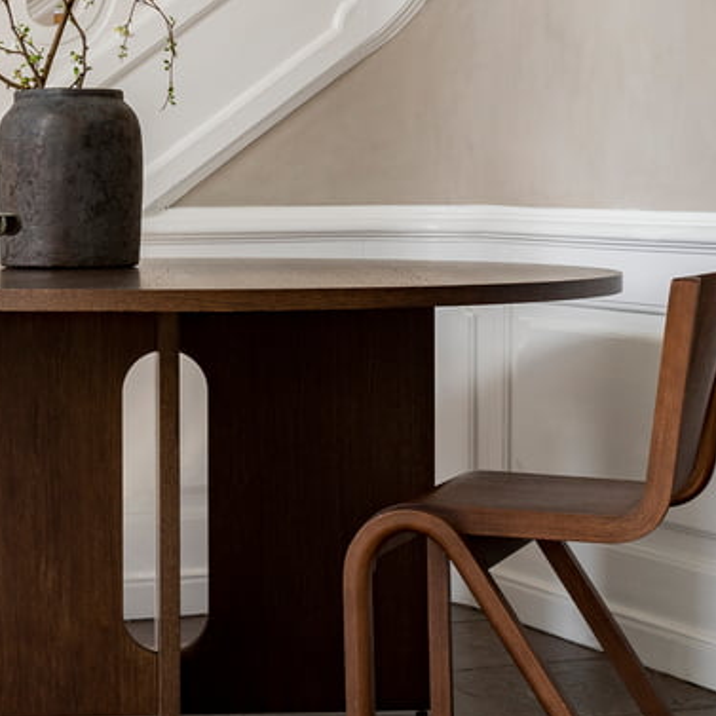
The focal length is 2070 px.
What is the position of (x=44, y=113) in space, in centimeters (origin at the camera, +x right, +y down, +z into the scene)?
(-51, -40, 338)

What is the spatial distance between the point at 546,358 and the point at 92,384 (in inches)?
47.0

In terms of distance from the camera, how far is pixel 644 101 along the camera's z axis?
4.05m

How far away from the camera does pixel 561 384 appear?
432cm

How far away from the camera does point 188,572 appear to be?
183 inches

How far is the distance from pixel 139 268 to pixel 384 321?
16.9 inches

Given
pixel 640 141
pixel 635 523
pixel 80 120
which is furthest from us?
pixel 640 141

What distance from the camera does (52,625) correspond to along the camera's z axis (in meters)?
3.54

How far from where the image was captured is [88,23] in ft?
14.7

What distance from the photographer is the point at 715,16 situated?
385 centimetres

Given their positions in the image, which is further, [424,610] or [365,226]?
[365,226]

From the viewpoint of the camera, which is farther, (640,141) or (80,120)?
(640,141)

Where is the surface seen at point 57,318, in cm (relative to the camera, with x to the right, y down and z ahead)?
(-51, -7, 353)

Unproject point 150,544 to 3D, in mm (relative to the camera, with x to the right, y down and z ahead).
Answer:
(-456, 410, 4583)

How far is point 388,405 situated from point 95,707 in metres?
0.71

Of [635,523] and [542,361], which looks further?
[542,361]

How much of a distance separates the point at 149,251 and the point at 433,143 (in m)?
0.68

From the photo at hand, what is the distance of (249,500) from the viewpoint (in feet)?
11.8

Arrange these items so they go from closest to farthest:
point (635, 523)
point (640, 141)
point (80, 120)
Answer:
1. point (635, 523)
2. point (80, 120)
3. point (640, 141)

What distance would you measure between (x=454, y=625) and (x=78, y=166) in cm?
152

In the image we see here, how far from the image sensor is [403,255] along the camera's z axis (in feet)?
15.2

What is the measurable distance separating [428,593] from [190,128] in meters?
1.52

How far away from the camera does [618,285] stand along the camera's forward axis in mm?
3200
